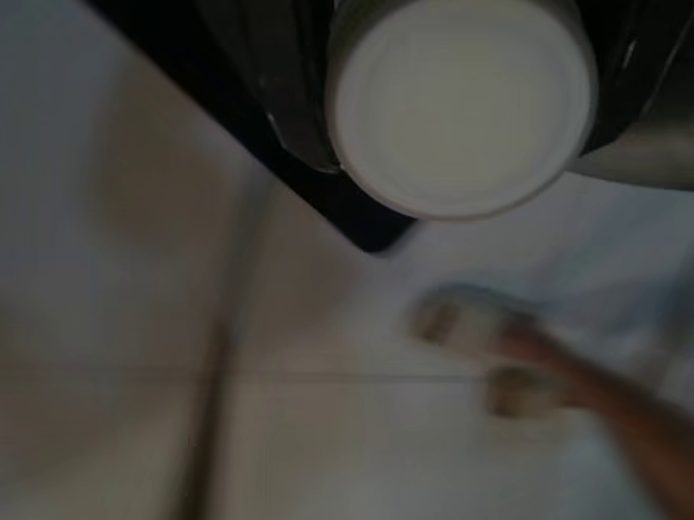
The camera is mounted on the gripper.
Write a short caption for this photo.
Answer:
Round pale-ended object above a blurred floor
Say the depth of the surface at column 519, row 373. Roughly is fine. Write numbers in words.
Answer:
One hundred six centimetres
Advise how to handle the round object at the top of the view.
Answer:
Grip its sides firmly and evenly.
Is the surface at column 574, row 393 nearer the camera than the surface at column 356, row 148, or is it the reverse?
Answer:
The surface at column 356, row 148
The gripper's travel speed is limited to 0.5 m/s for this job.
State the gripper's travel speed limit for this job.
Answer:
The travel speed limit is 0.5 m/s.
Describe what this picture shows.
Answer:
A round, pale-ended object sits between dark gripper jaws above a blurry, light-coloured floor with a thin seam line.
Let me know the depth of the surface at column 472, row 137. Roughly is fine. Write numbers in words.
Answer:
Eight centimetres
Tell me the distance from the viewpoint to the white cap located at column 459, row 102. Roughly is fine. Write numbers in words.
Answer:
Eight centimetres
